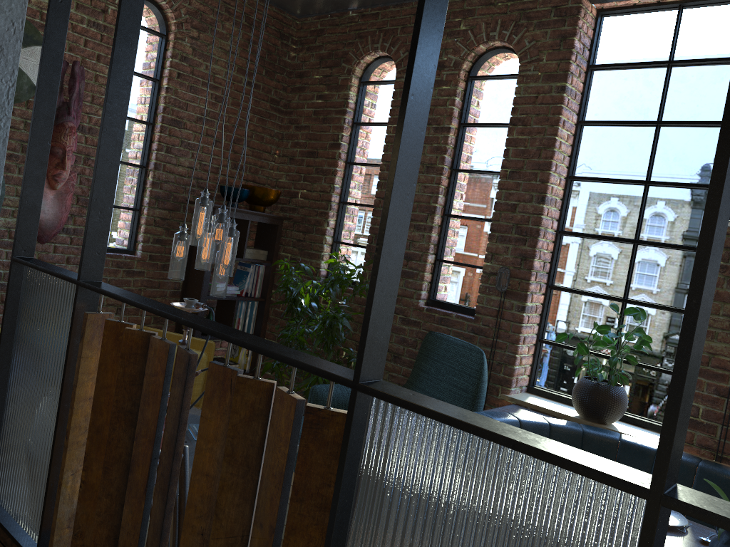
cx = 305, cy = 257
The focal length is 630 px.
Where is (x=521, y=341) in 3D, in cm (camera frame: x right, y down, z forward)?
(129, 50, 376)

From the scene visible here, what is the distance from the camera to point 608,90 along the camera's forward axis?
3785 mm

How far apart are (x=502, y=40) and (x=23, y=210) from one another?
132 inches

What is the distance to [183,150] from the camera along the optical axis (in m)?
4.58

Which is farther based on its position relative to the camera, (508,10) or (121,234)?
(121,234)

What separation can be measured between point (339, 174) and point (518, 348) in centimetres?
190

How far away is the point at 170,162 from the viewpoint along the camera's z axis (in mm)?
4517

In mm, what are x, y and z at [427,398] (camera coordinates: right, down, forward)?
(148, 171, 760)

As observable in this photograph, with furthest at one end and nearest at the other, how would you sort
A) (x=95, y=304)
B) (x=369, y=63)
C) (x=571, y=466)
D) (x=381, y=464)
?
(x=369, y=63)
(x=95, y=304)
(x=381, y=464)
(x=571, y=466)

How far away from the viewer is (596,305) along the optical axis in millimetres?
3734

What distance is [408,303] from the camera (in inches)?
168

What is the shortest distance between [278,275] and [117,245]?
4.34 feet

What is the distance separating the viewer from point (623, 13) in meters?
3.76

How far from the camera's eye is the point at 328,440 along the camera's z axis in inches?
32.9

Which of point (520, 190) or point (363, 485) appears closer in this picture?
point (363, 485)

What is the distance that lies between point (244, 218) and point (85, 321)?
11.3 feet

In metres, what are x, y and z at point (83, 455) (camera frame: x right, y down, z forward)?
(-0.45, 0.40, 1.27)

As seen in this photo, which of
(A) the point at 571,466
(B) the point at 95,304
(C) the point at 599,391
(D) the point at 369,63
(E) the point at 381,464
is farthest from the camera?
(D) the point at 369,63

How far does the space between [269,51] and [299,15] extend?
1.42 feet

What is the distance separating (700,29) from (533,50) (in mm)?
870

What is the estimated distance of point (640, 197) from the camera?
3.62m

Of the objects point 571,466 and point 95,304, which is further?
point 95,304

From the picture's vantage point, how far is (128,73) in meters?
1.28
